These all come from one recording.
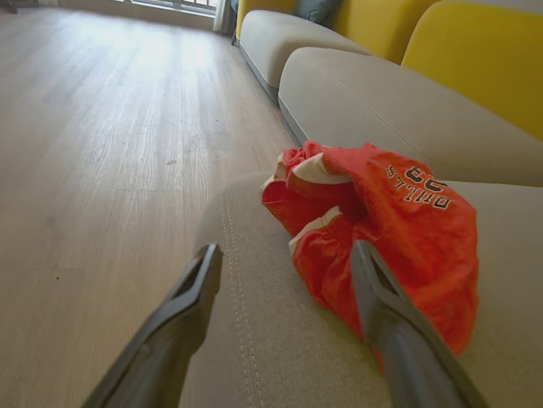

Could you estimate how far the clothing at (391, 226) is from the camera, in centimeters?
22.0 cm

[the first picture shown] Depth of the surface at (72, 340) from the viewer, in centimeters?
57.5 cm

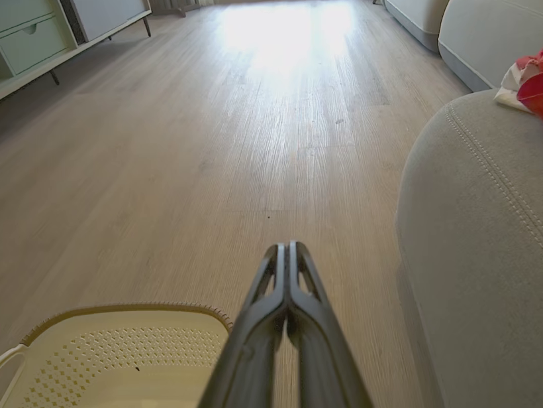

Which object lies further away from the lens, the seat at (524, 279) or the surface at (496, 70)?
The surface at (496, 70)

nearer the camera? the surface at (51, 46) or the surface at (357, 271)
The surface at (357, 271)

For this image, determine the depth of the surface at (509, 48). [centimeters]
89.3 cm

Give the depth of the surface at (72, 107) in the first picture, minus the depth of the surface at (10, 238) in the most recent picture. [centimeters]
45.4 cm

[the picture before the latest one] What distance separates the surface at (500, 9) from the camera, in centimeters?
114.6 cm

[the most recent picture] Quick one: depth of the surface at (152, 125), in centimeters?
126.8 cm

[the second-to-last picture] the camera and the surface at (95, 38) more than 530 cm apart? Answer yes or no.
No

